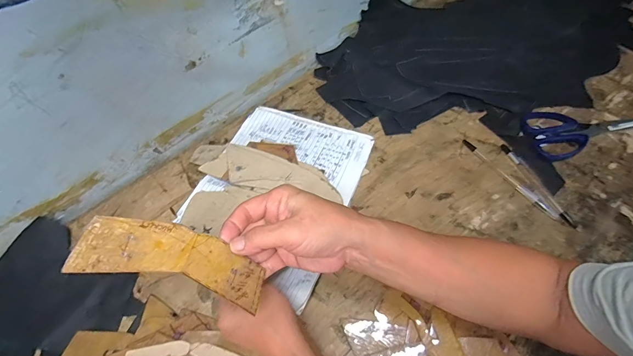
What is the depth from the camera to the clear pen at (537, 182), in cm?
44.5
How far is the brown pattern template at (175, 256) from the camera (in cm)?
24.8
